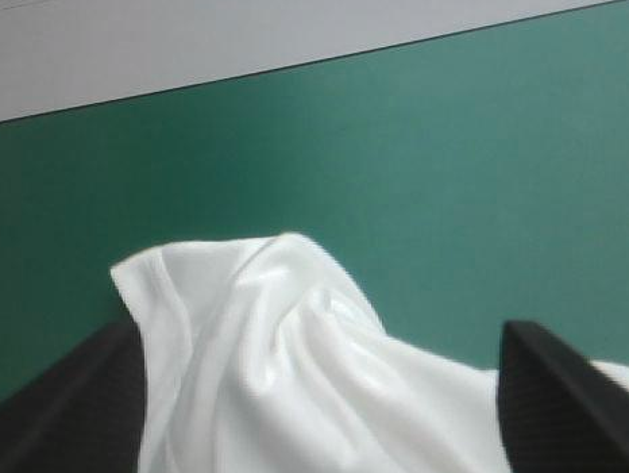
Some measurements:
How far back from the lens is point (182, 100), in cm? 33.2cm
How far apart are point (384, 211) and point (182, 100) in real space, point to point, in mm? 126mm
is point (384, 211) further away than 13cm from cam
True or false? true
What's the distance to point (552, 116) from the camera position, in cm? 29.0cm
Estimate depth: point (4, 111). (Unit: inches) 13.5in
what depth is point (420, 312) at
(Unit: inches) 9.5in
